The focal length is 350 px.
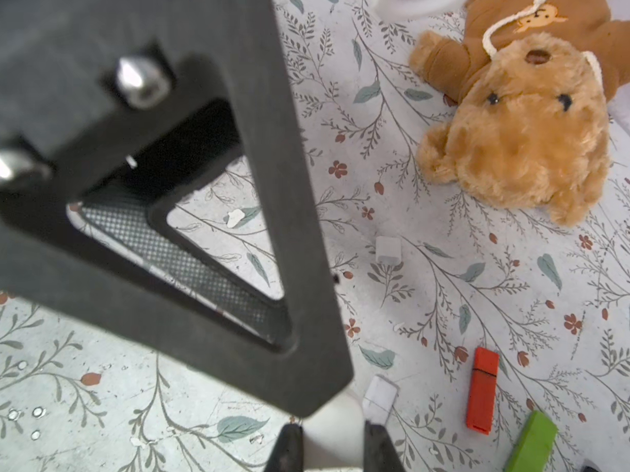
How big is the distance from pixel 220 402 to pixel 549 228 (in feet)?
1.039

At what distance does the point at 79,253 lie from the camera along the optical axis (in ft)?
0.173

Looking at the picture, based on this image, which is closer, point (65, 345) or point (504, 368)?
point (65, 345)

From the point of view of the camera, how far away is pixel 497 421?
24.4 cm

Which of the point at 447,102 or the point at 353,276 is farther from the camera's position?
the point at 447,102

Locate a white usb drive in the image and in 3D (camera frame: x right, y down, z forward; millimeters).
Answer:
(338, 429), at (7, 48, 89)

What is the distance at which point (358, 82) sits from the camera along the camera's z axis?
0.347 m

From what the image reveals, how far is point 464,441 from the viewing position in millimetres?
236

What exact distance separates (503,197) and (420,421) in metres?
0.173

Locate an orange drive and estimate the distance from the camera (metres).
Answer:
[480, 389], 0.244 metres

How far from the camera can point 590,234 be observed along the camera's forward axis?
0.320 meters

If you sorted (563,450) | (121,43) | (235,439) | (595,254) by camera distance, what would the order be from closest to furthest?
1. (121,43)
2. (235,439)
3. (563,450)
4. (595,254)

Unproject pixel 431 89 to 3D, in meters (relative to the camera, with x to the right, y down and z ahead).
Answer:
(0.123, -0.142, 0.360)

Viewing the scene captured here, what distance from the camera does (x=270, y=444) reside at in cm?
22.1

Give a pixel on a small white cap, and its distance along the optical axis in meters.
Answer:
(388,250), 0.278 meters

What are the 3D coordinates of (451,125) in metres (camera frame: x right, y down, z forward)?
(0.117, -0.087, 0.292)

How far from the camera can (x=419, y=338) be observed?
260mm

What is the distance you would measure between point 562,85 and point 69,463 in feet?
1.282

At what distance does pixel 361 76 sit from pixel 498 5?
0.136m

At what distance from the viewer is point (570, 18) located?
11.19 inches
